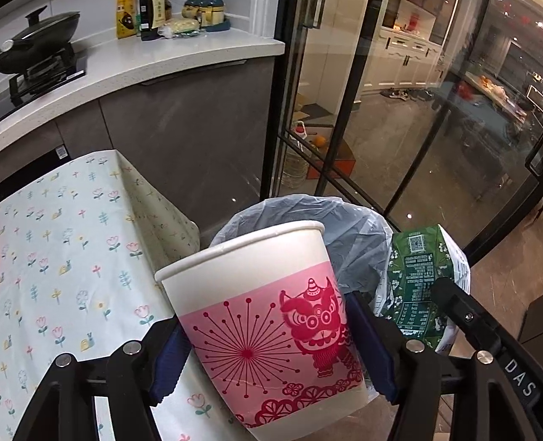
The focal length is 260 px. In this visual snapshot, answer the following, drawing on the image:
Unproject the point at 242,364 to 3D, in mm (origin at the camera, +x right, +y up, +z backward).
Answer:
(-11, -52, -84)

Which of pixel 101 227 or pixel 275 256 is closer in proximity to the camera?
pixel 275 256

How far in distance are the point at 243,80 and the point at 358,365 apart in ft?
2.476

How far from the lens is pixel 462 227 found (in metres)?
0.504

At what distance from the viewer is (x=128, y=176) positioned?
1.249 feet

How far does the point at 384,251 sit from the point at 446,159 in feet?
1.150

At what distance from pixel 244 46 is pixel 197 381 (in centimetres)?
72.1

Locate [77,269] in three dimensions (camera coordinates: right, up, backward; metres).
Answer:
(-0.222, -0.055, -0.231)

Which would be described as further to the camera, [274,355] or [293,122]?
[293,122]

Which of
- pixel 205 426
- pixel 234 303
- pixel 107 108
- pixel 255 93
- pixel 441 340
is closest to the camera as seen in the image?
pixel 234 303

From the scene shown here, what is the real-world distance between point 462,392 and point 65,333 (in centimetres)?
31.1

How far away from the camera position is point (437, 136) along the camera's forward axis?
46.6cm

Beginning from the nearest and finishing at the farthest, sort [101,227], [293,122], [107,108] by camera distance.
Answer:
[101,227] → [107,108] → [293,122]

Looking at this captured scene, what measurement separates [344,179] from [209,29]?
0.680 m

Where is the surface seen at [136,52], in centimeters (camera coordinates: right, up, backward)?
(-38.2, 47.9, -54.5)

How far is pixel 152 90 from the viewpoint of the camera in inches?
20.97

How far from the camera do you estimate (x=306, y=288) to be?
89 mm

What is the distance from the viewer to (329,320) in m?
0.090

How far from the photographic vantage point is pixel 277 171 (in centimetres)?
110.1

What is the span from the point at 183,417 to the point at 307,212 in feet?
0.914

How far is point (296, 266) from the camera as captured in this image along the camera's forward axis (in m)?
0.089

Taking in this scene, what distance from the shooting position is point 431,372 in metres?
0.055

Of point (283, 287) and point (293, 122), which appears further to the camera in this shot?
point (293, 122)
